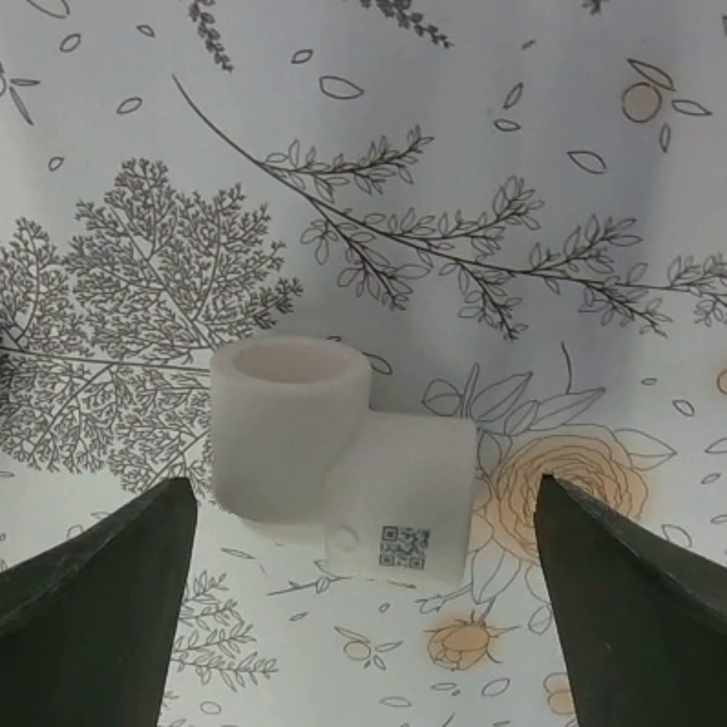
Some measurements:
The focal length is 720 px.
Would the white plastic cylinder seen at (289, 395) be too wide for fingers opened to 5.8 cm? Return a boolean.
=> false
For grasp planning: is the width of the white elbow fitting less than 10 cm? Return a boolean.
=> true
What should the robot do to move the white plastic cylinder seen at (289, 395) to where the white elbow fitting seen at (300, 450) is? Give the distances along the camera's left/right, up/down and forward/back.
=> right 0.2 cm, down 1.1 cm, forward 0.5 cm
